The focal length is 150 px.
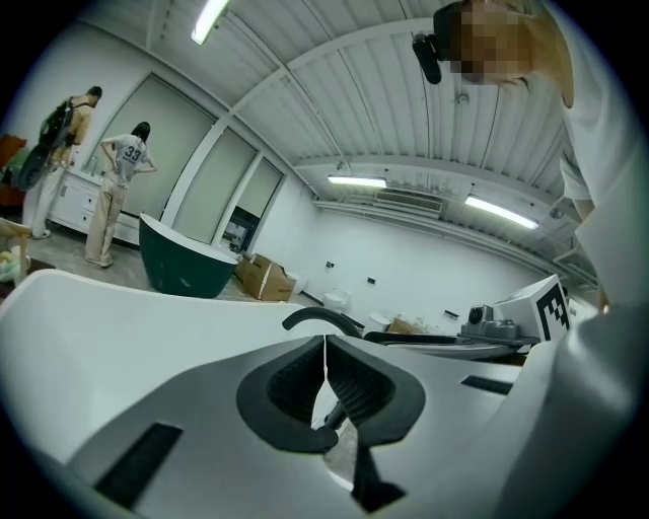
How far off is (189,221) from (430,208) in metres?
4.35

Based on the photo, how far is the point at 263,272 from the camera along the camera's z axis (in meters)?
2.38

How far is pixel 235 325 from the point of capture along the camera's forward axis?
734mm

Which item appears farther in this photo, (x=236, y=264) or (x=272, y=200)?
(x=272, y=200)

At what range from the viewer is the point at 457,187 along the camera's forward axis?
1835mm

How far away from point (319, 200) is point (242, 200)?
7.174 ft

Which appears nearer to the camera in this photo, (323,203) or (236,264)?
(236,264)

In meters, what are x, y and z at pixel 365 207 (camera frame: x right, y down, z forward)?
(0.946, -1.226, 3.330)

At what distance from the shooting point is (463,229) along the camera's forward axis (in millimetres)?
2257

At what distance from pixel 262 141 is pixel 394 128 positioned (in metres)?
2.55

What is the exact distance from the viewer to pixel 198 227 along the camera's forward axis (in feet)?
7.60

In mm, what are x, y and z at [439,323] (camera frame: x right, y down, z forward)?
(2264, 1244, 2460)

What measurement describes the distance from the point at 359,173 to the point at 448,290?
9.653 ft

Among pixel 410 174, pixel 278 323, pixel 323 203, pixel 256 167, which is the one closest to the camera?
pixel 278 323

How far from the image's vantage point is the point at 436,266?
2738 millimetres

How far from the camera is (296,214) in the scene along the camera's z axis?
399.2cm

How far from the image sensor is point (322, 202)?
4.00 meters

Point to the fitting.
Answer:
[332,431]
